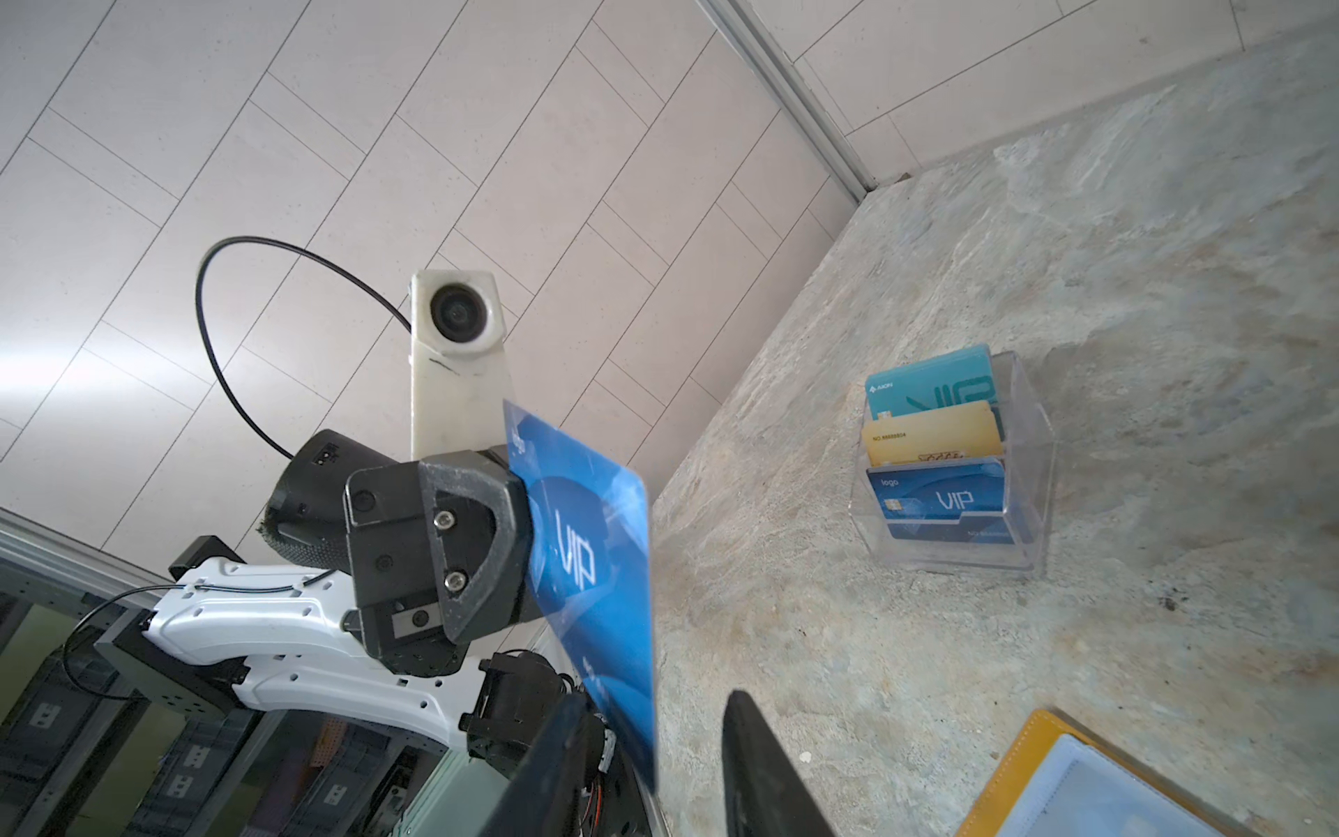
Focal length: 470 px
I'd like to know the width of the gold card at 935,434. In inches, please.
~1.3 inches
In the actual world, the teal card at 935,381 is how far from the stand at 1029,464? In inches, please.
~3.0 inches
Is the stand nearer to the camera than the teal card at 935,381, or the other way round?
The stand
